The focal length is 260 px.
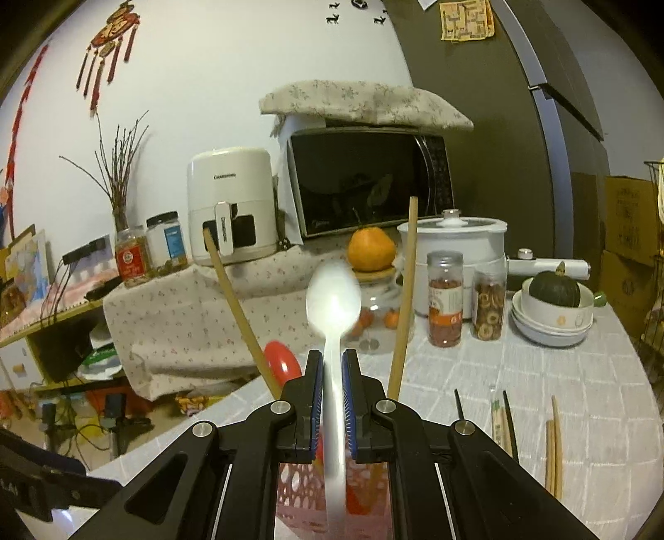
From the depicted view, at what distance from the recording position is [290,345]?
0.604 metres

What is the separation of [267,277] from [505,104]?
86.4cm

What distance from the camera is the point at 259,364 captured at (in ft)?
0.460

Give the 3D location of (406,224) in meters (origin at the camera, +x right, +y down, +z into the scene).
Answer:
(0.148, -0.137, 0.498)

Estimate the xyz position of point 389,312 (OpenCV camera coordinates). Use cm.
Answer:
(9.1, 3.4, 41.0)

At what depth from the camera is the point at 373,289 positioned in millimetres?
396

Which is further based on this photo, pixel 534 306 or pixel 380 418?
pixel 534 306

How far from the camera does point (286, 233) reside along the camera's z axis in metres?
0.668

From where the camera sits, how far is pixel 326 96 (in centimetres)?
45.9

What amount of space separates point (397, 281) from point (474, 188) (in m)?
0.607

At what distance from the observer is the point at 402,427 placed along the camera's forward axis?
0.067m

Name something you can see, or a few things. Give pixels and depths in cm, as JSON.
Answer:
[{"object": "smooth white plastic spoon", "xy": [332, 303], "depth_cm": 14.8}]

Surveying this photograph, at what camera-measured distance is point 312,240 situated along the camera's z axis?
0.597 metres

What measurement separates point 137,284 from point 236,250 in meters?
0.285

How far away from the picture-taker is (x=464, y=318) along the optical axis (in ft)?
1.414

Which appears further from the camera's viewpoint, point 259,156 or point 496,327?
point 259,156

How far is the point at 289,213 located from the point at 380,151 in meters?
0.275

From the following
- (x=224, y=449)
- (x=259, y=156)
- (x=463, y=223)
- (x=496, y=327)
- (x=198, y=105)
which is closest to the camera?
(x=224, y=449)
